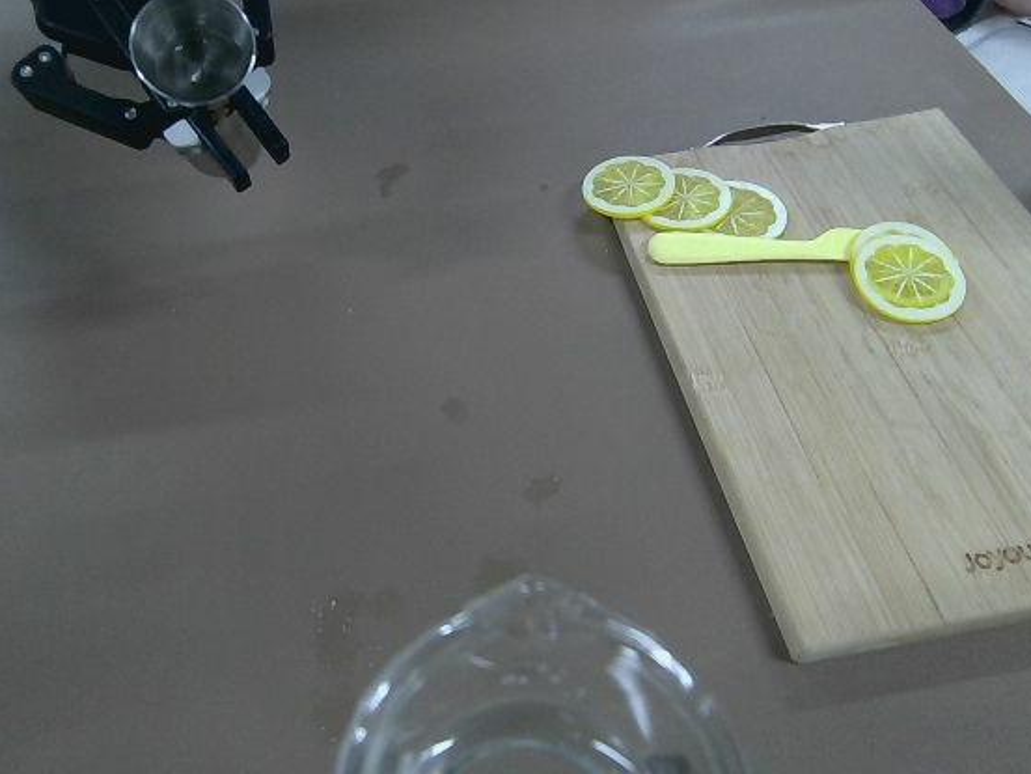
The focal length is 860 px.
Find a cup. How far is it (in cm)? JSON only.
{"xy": [192, 41], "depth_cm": 38.4}
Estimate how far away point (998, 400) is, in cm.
43.8
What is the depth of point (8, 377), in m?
0.519
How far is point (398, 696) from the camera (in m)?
0.382
